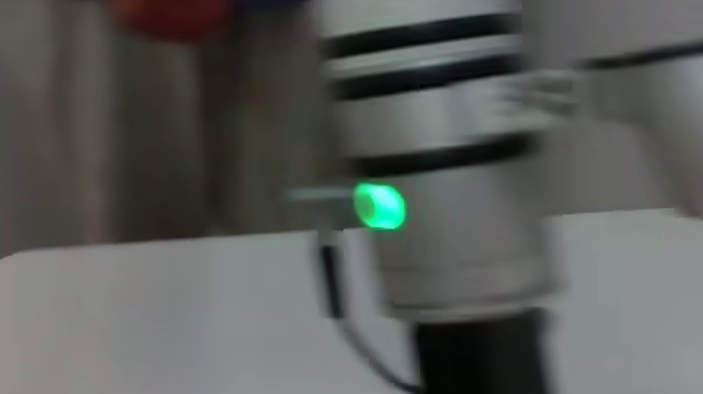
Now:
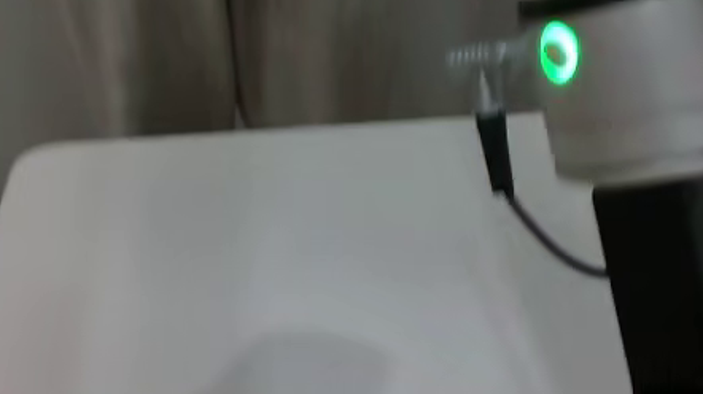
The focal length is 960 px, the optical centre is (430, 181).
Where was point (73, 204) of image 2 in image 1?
[43, 315]
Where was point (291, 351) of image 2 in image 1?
out of view
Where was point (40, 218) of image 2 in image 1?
[9, 329]
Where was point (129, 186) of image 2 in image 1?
[99, 296]
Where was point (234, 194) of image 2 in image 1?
[203, 304]
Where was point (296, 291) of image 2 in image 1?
out of view
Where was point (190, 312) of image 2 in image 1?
out of view
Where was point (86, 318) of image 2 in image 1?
out of view
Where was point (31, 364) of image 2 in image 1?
out of view
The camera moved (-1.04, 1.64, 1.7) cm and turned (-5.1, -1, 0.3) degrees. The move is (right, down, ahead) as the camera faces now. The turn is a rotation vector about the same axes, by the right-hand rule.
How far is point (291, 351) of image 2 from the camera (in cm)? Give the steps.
In image 1: out of view, so can't triangulate
Estimated depth: about 49.1 cm
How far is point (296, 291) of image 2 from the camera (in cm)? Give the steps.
In image 1: out of view, so can't triangulate
Estimated depth: about 53.5 cm
